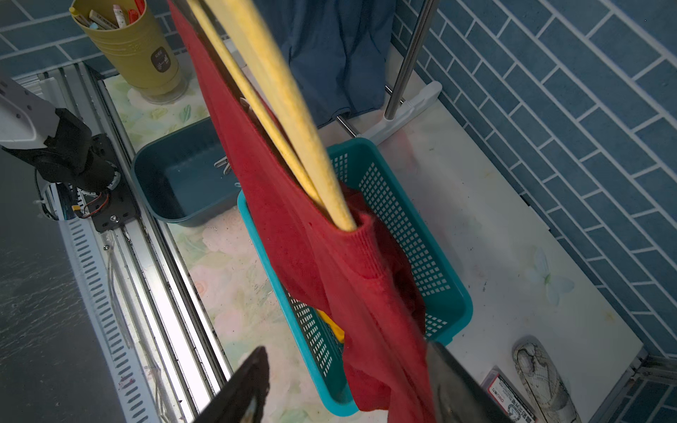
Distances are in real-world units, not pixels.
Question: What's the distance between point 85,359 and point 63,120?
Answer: Just about 0.348 m.

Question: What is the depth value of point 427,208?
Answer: 0.544 m.

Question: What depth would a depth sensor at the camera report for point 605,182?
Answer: I'd estimate 0.443 m.

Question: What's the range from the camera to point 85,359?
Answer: 0.381 m from the camera.

